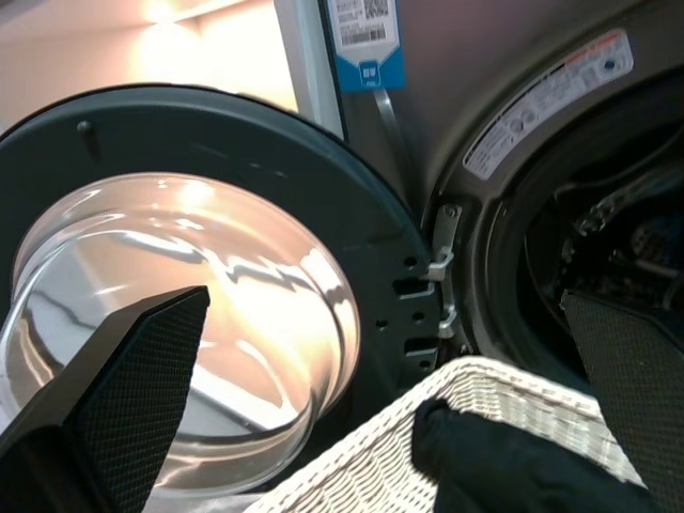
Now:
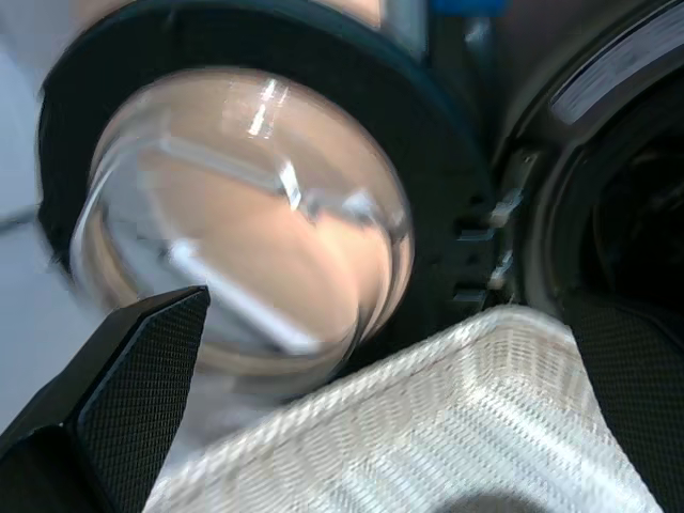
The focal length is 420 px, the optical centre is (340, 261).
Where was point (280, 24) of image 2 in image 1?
[193, 122]
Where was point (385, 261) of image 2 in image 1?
[332, 333]
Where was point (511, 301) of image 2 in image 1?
[464, 351]
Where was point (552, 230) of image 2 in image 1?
[488, 277]
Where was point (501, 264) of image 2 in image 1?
[448, 313]
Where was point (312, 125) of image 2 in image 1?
[239, 212]
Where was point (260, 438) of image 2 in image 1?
out of view
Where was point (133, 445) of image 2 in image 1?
on the gripper
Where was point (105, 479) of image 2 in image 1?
on the gripper
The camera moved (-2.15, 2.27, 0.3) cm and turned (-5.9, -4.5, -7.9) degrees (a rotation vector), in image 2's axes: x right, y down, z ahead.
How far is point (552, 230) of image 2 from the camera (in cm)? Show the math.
In image 1: (488, 277)
Lens distortion: small
Corrected for the turn = (488, 277) rotated by (5.9, 4.5, 7.9) degrees = (525, 257)
Shift in x = 525 - 552 = -27 px
Pixels from centre = 525 - 340 = 185 px
Depth = (focal length · move right - pixels from centre · move ahead) / shift = (420 · (-2.15) - 185 · 0.3) / (-27) = (-903 - 55.5) / (-27) = -958.5 / (-27) = 35.5 cm
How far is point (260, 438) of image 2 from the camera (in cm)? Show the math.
In image 1: out of view, so can't triangulate
Depth by eye ≈ 27.3 cm
